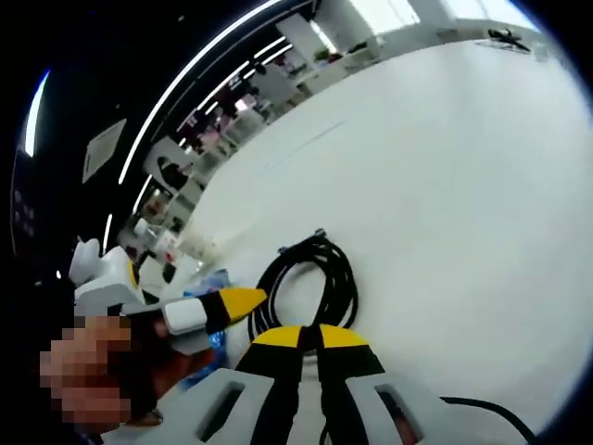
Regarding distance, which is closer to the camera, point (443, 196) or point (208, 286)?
point (443, 196)

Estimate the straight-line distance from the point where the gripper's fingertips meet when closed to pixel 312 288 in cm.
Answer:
6.0

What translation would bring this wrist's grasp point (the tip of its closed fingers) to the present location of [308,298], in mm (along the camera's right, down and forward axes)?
(-9, 11, 57)

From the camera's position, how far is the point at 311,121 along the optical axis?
51.7 cm

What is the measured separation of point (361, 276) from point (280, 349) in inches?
4.30

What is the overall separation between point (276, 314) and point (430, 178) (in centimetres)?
21.8

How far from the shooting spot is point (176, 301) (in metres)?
0.109

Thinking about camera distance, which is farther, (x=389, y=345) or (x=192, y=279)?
(x=192, y=279)

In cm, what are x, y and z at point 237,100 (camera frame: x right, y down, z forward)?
(-104.0, -199.8, 240.3)

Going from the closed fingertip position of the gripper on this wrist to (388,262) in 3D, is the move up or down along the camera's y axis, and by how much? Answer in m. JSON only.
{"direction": "up", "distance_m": 0.028}

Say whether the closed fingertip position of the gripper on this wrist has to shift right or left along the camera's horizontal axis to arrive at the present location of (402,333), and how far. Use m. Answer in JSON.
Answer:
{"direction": "right", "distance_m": 0.059}

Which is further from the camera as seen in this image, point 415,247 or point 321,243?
point 321,243

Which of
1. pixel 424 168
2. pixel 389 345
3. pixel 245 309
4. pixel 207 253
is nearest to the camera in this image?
pixel 389 345

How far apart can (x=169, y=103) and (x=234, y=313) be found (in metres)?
4.978

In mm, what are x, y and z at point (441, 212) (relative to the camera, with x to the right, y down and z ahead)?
(124, -16, 147)

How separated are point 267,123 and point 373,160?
252.9 centimetres

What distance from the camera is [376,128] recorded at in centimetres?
29.1

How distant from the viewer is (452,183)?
152mm

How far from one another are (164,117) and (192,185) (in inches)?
88.67

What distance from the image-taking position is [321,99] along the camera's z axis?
662mm

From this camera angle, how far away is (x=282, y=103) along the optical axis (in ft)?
7.292

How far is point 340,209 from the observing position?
230mm

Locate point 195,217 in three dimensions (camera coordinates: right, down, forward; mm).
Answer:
(-448, -54, 714)

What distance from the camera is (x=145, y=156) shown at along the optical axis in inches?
129.10

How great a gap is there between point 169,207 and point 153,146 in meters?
1.795

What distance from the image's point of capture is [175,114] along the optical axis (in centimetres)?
313.8

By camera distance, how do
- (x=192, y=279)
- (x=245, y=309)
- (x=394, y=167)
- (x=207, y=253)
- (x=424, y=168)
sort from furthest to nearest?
(x=192, y=279) → (x=207, y=253) → (x=394, y=167) → (x=424, y=168) → (x=245, y=309)
